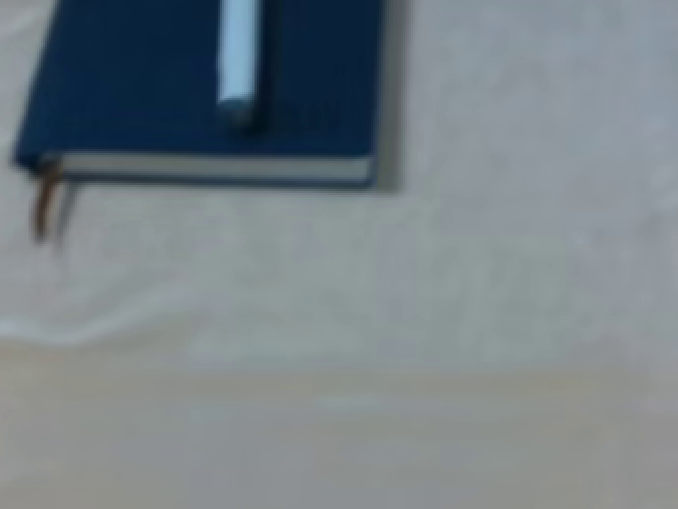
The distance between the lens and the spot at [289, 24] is 22in.
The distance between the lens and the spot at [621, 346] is 18in.
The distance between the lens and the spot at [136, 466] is 17in.
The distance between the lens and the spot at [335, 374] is 18in.
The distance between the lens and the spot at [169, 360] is 18in.
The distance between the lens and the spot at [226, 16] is 21in.
